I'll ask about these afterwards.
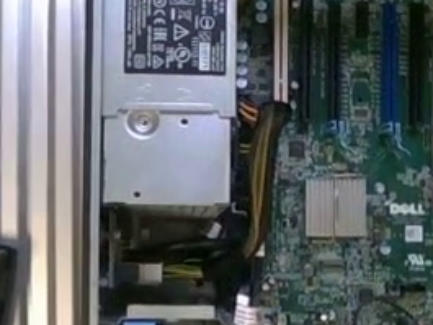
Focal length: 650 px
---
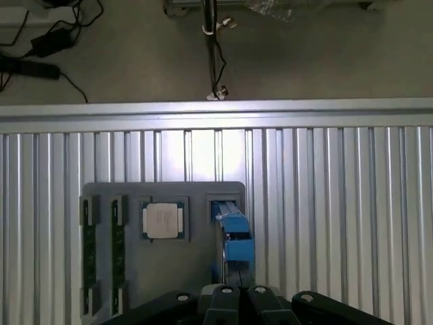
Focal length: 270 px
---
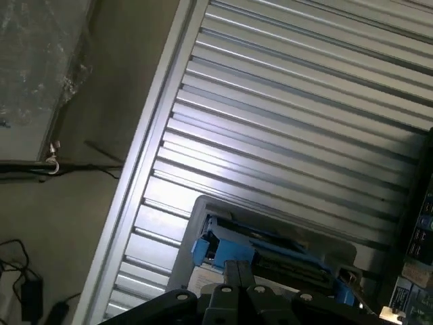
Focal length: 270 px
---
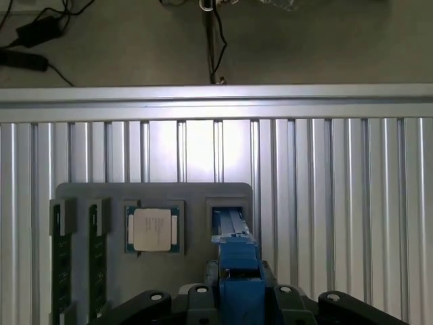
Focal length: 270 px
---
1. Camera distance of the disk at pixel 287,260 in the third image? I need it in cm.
20.0 centimeters
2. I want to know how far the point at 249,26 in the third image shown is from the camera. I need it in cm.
35.3 centimeters
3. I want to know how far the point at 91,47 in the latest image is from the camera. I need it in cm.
113.0 centimeters
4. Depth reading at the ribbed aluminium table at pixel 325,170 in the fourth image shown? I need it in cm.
28.8 centimeters
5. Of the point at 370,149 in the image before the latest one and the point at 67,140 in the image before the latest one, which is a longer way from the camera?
the point at 67,140 in the image before the latest one
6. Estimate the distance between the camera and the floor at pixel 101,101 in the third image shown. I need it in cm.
119.2 centimeters
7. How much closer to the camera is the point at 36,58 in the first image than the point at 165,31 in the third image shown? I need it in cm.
70.4 centimeters
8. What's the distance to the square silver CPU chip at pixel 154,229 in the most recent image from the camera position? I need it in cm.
25.9 centimeters
